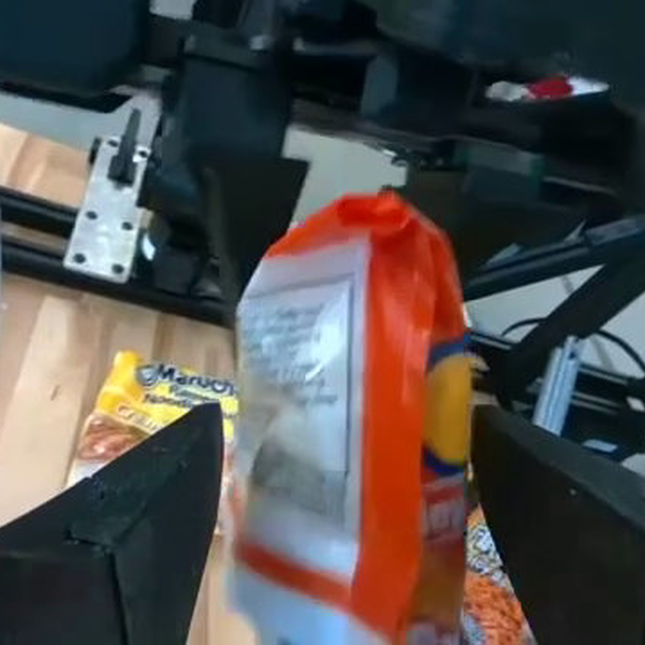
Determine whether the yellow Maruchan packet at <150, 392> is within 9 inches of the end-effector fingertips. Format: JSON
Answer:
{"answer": false}
